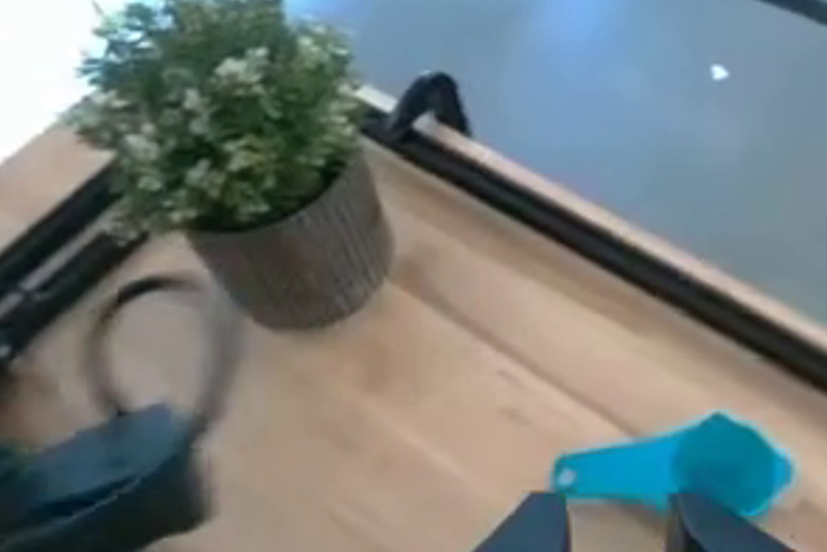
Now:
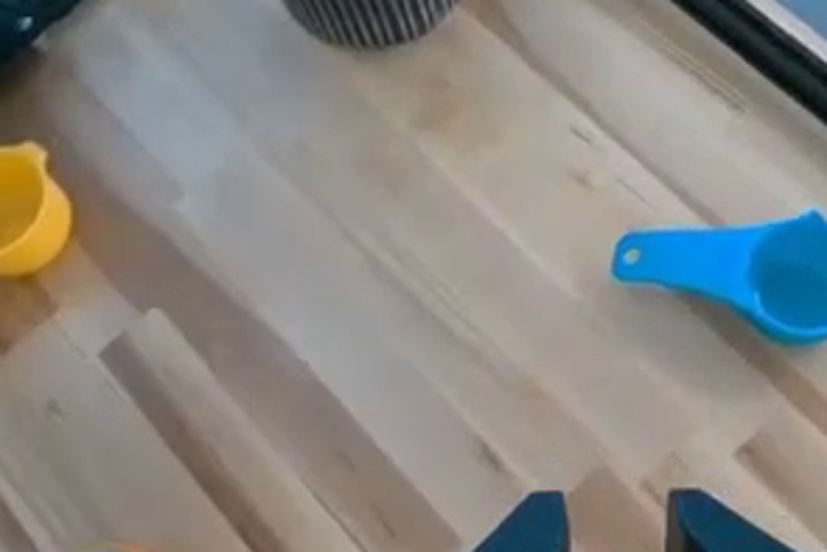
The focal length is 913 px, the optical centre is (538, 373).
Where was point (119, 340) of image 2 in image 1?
out of view
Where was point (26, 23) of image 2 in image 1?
[2, 351]
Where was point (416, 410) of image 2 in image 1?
out of view
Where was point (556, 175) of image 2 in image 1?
[490, 414]
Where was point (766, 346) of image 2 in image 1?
hidden
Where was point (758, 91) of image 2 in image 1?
[655, 316]
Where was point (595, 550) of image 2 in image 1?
out of view
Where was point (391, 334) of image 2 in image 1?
out of view
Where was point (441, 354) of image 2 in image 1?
out of view
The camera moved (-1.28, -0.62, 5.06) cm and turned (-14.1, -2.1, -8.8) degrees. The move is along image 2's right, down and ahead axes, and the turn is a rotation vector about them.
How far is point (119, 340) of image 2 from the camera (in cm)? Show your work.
Match in image 1: out of view, so can't triangulate
Depth by eye ≈ 53.3 cm
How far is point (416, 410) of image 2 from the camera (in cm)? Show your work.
Match in image 1: out of view, so can't triangulate
Depth by eye ≈ 50.5 cm
